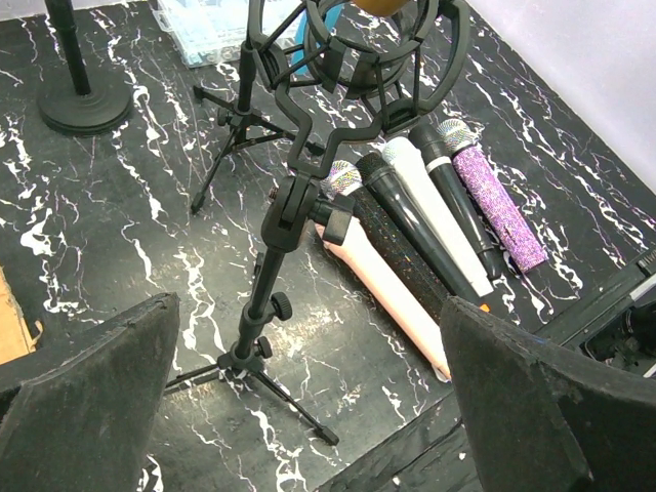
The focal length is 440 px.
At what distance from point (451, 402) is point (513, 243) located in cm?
22.4

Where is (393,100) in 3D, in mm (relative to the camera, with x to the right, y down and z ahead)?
(28, -63, 195)

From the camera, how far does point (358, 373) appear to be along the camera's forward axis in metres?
0.47

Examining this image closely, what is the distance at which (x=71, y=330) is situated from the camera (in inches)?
16.60

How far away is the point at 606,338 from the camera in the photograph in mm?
569

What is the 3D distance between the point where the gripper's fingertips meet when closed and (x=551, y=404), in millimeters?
83

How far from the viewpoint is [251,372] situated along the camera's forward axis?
16.62 inches

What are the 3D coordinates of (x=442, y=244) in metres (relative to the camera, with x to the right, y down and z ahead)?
(0.141, -0.002, 0.554)

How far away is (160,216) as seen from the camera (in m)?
0.50

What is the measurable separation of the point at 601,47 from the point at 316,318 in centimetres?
68.3

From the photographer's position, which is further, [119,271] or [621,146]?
[621,146]

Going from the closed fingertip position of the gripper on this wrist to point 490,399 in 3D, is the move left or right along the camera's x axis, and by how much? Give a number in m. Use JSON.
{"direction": "right", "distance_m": 0.047}

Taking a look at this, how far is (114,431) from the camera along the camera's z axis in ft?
0.33

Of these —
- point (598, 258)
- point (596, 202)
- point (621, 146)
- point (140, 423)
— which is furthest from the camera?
point (621, 146)

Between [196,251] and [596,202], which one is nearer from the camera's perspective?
[196,251]

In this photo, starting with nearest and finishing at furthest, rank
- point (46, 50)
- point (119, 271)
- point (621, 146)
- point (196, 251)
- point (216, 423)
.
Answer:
1. point (216, 423)
2. point (119, 271)
3. point (196, 251)
4. point (46, 50)
5. point (621, 146)

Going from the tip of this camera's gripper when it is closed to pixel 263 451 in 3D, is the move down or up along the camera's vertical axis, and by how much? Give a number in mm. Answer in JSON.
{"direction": "down", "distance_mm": 175}

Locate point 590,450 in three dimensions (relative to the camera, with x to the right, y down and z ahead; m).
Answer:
(0.042, 0.033, 0.071)

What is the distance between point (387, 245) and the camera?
520 millimetres

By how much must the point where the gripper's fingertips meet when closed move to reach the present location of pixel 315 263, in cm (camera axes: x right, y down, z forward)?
(-0.8, 0.2, 37.4)

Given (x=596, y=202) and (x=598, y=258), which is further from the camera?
(x=596, y=202)

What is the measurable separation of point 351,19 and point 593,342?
625 millimetres

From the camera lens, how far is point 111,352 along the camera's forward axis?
0.10m

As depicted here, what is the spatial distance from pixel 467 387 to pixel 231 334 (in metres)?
0.37

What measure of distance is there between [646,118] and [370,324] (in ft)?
2.02

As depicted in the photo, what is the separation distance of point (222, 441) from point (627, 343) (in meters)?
0.51

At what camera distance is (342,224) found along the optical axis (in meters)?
0.19
